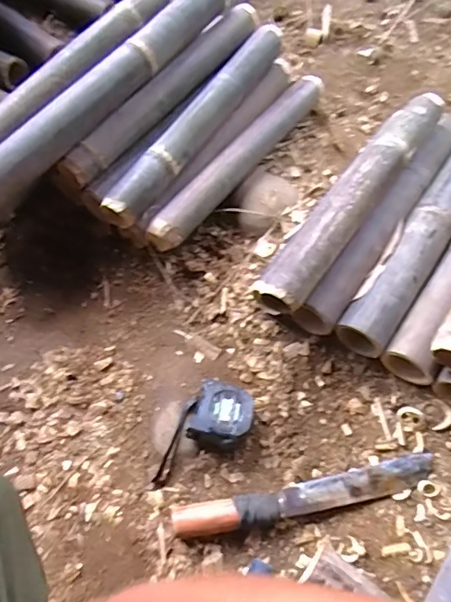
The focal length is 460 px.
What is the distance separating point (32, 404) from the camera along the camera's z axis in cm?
65.9

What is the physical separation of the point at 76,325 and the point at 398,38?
35.50 inches

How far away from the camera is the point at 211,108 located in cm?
76.8

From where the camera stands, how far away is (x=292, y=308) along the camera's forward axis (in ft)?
2.010

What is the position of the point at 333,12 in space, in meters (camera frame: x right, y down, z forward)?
(0.240, -0.642, 1.015)

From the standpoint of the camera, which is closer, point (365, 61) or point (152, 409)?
point (152, 409)

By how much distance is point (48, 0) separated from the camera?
1.067 m

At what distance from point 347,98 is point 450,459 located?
27.79 inches

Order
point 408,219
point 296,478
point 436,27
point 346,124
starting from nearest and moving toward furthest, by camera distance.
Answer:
point 296,478
point 408,219
point 346,124
point 436,27

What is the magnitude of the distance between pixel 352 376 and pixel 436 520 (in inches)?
8.21

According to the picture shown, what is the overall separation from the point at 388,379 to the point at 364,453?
0.114 meters

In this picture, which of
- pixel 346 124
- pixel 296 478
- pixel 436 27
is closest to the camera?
pixel 296 478

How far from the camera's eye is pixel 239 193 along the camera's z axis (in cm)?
79.6

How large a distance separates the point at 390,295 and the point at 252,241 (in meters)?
0.248

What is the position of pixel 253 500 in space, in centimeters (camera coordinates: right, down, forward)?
(3.5, 24.9, 57.3)

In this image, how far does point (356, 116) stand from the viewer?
915 mm

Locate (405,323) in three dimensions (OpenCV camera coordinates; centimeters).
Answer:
(25.4, 3.1, 64.3)

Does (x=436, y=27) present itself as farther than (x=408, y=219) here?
Yes

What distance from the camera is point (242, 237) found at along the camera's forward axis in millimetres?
782

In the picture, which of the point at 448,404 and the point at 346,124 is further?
the point at 346,124

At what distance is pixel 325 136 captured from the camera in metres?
0.885

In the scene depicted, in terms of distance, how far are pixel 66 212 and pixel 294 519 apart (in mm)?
606

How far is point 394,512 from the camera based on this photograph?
1.929ft
